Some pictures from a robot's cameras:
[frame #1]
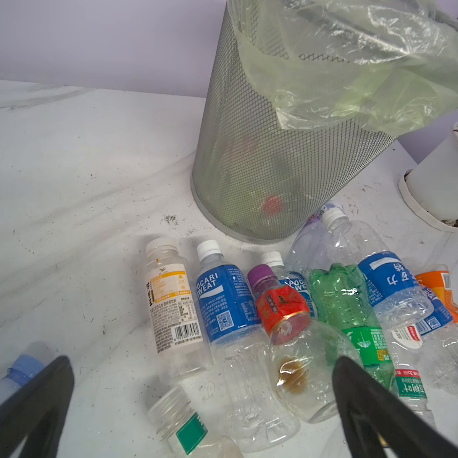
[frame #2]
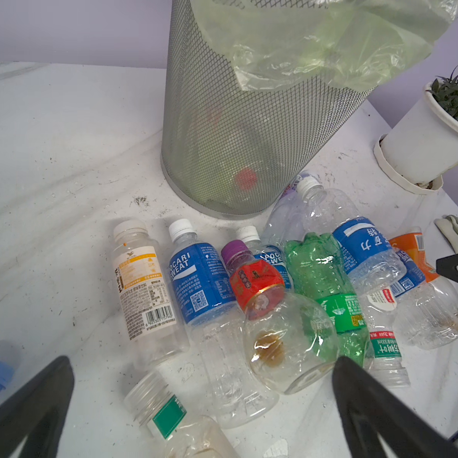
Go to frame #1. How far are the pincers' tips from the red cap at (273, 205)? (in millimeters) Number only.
266
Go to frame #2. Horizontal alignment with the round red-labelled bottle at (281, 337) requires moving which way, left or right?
right
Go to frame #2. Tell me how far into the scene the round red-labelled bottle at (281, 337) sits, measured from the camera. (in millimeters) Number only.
233
